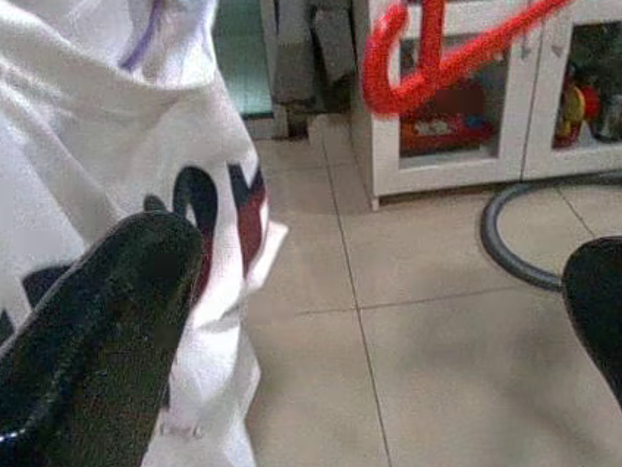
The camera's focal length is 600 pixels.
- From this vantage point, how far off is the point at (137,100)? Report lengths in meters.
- roughly 0.31m
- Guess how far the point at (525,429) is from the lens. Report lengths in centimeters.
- roughly 87cm
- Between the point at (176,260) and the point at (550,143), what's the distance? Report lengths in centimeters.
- roughly 125cm
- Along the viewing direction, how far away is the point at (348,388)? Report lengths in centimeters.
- roughly 95cm
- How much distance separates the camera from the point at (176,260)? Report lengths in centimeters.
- roughly 9cm
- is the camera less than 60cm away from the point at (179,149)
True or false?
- true
